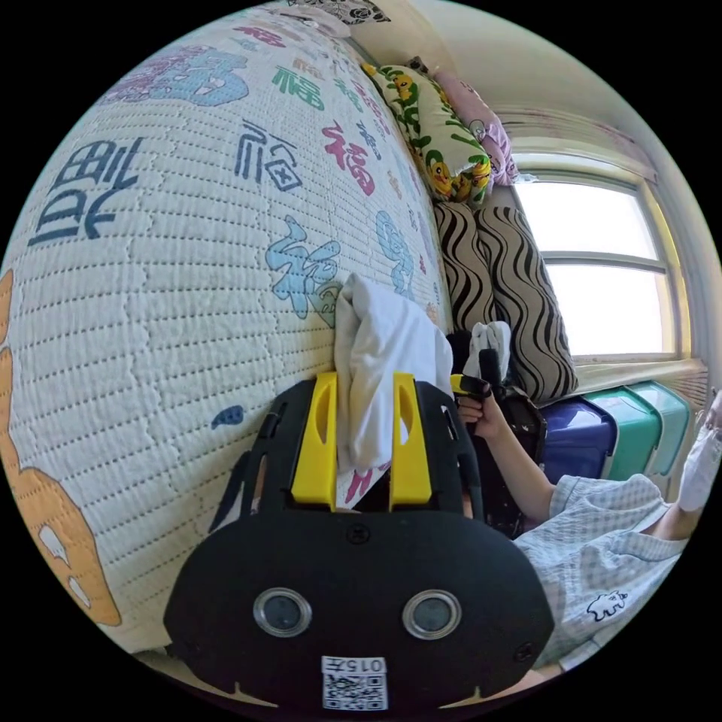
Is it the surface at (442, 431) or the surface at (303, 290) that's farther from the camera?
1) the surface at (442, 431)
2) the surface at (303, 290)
2)

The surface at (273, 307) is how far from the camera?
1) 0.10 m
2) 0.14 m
1)

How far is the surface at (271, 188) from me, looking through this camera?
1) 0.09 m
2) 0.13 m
1)

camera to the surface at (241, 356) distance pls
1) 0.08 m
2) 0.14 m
1)

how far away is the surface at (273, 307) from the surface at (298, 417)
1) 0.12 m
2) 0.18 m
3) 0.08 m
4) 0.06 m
4)

